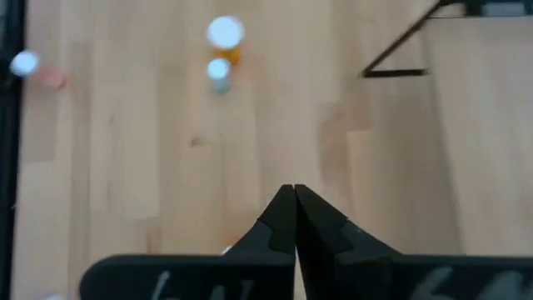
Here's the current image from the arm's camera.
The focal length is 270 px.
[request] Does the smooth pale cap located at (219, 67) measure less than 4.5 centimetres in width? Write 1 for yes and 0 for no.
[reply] 1
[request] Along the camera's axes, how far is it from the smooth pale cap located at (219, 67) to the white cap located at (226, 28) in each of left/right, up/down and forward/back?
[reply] right 0.9 centimetres; up 5.3 centimetres; forward 0.5 centimetres
